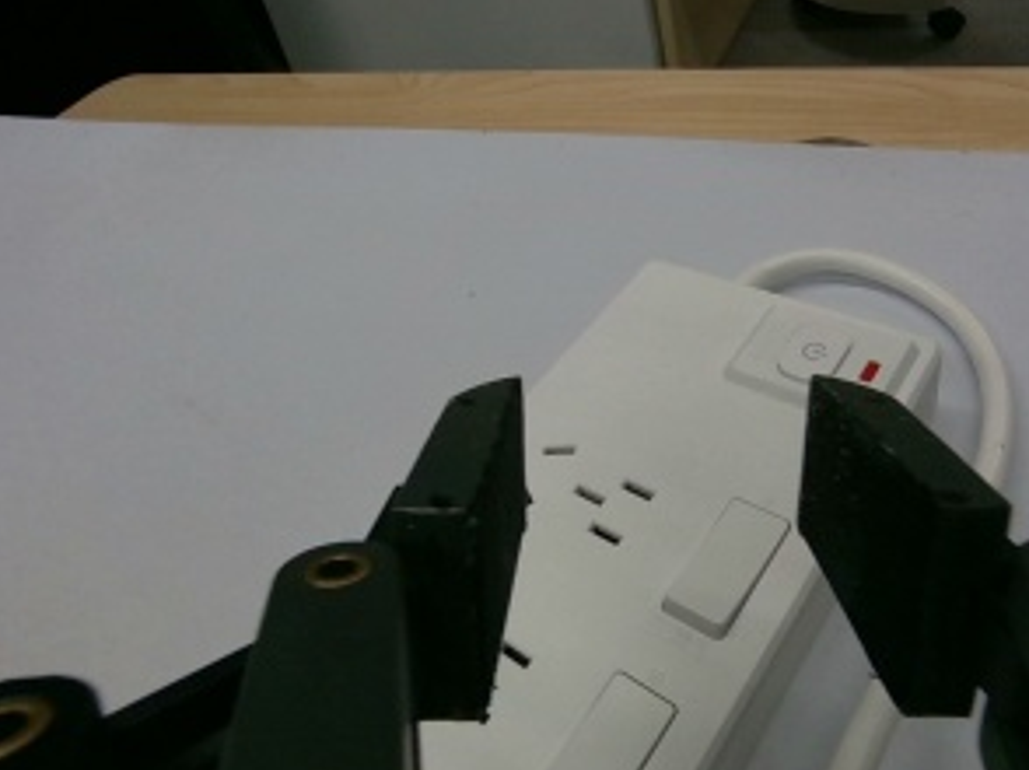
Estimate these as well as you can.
Judging by the image, how wide do you think the switch at [712, 586] is? -> 1.3 cm
How long does the switch at [712, 586] measure from end to end? -> 2.9 cm
